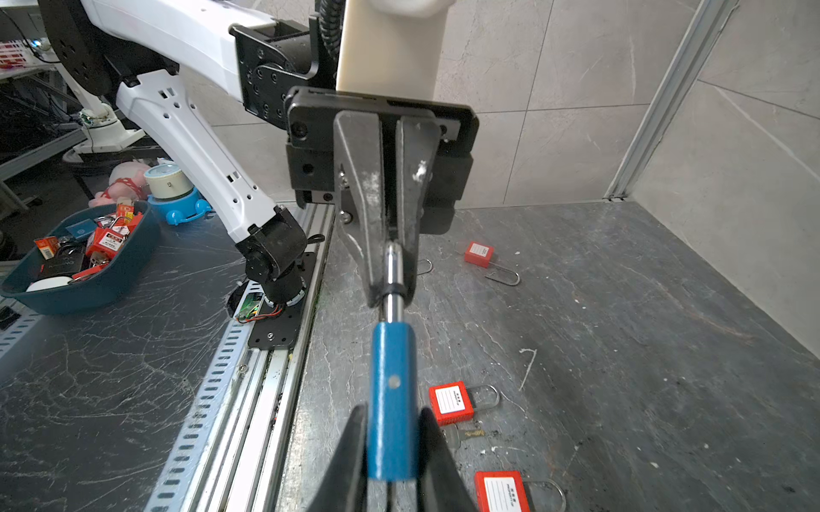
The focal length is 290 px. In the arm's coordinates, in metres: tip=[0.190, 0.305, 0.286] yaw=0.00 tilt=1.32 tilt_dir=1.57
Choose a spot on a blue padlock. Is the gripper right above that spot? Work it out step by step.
Blue padlock: at (393, 368)
Spot straight below the gripper: (388, 419)
Offset right in the image ≈ 0.002 m
Offset up in the image ≈ 0.004 m
Image right, in the arm's axes = (cos(yaw), sin(yaw)) = (cos(0.00), sin(0.00)) = (1.000, 0.000)
Image up, in the arm's axes = (-sin(yaw), cos(yaw)) = (0.000, 1.000)
Move = offset right × image right + offset up × image up = 0.002 × (1.000, 0.000) + 0.004 × (0.000, 1.000) = (0.002, 0.004) m
Target = tip + move = (0.190, 0.305) + (0.002, 0.004) = (0.192, 0.309) m
Distance to move = √(0.002² + 0.004²) = 0.004 m
Lined up (within 0.02 m)? 0.004 < 0.02, so yes
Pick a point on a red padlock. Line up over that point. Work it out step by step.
Red padlock: at (451, 401)
Spot straight below the gripper: (388, 419)
Offset right in the image ≈ 0.075 m
Offset up in the image ≈ 0.117 m
Image right, in the arm's axes = (cos(yaw), sin(yaw)) = (cos(0.00), sin(0.00)) = (1.000, 0.000)
Image up, in the arm's axes = (-sin(yaw), cos(yaw)) = (0.000, 1.000)
Move = offset right × image right + offset up × image up = 0.075 × (1.000, 0.000) + 0.117 × (0.000, 1.000) = (0.075, 0.117) m
Target = tip + move = (0.190, 0.305) + (0.075, 0.117) = (0.265, 0.422) m
Distance to move = √(0.075² + 0.117²) = 0.139 m
Lined up before moving (within 0.02 m)? 0.139 ≥ 0.02, so no
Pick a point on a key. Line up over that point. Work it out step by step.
Key: at (464, 433)
Spot straight below the gripper: (388, 419)
Offset right in the image ≈ 0.089 m
Offset up in the image ≈ 0.090 m (measured parallel to the ground, though from here the point appears below the landing spot)
Image right, in the arm's axes = (cos(yaw), sin(yaw)) = (cos(0.00), sin(0.00)) = (1.000, 0.000)
Image up, in the arm's axes = (-sin(yaw), cos(yaw)) = (0.000, 1.000)
Move = offset right × image right + offset up × image up = 0.089 × (1.000, 0.000) + 0.090 × (0.000, 1.000) = (0.089, 0.090) m
Target = tip + move = (0.190, 0.305) + (0.089, 0.090) = (0.279, 0.395) m
Distance to move = √(0.089² + 0.090²) = 0.127 m
Lined up before moving (within 0.02 m)? 0.127 ≥ 0.02, so no
